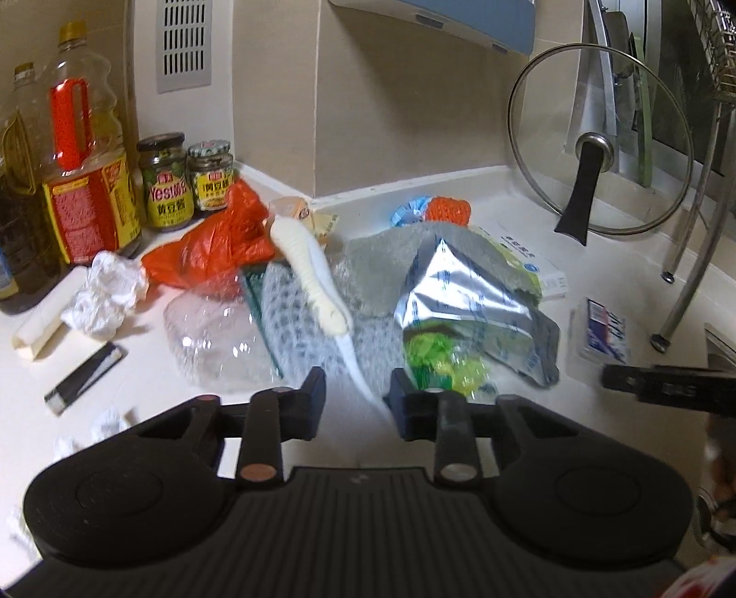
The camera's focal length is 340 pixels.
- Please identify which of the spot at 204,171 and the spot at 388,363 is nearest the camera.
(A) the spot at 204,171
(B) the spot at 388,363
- B
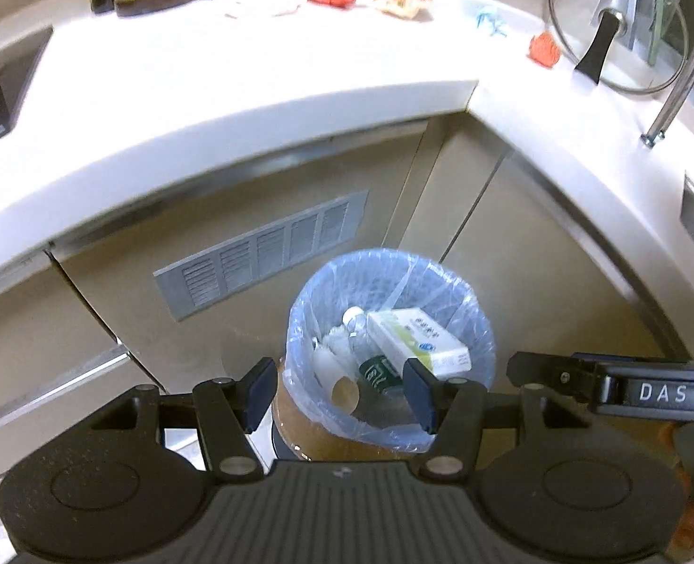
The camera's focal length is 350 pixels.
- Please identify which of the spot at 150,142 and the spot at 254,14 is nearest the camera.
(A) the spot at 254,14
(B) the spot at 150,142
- B
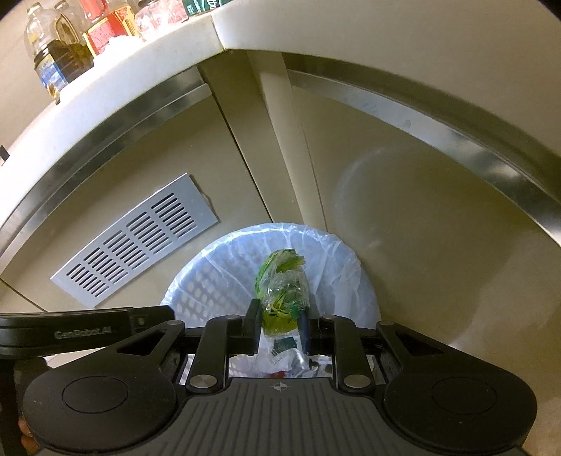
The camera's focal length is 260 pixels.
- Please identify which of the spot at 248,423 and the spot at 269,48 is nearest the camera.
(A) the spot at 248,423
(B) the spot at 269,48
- A
